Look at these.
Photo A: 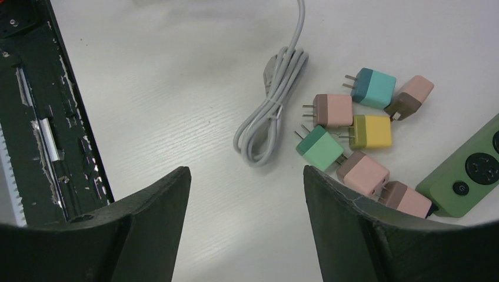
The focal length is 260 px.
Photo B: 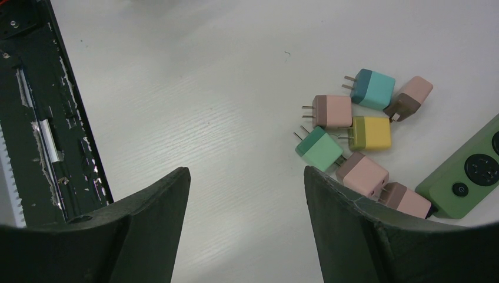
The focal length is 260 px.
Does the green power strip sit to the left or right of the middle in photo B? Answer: right
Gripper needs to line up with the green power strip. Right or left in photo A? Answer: right
